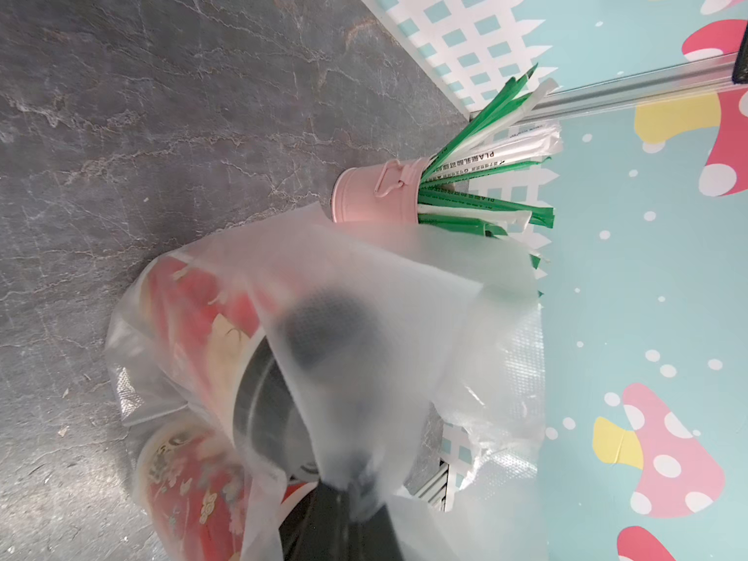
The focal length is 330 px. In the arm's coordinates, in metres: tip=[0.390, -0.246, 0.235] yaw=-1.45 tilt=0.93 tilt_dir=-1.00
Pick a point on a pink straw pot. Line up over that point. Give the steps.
Pink straw pot: at (376, 190)
Going straight down, the gripper lands at: (108, 339)
Offset right in the image: about 0.225 m
Offset up in the image: about 0.115 m
Image right, in the arm's axes = (cos(yaw), sin(yaw)) = (cos(-1.45), sin(-1.45)) = (0.121, -0.993)
Image up, in the arm's axes = (-sin(yaw), cos(yaw)) = (0.993, 0.121)
Move = offset right * image right + offset up * image up = 0.225 * (0.121, -0.993) + 0.115 * (0.993, 0.121) = (0.141, -0.210) m
New position = tip + move = (0.390, -0.246) + (0.141, -0.210) = (0.531, -0.456) m
Length of the move = sqrt(0.141^2 + (-0.210)^2) = 0.253 m
Lined up before the move (within 0.02 m)? 0.253 >= 0.02, so no
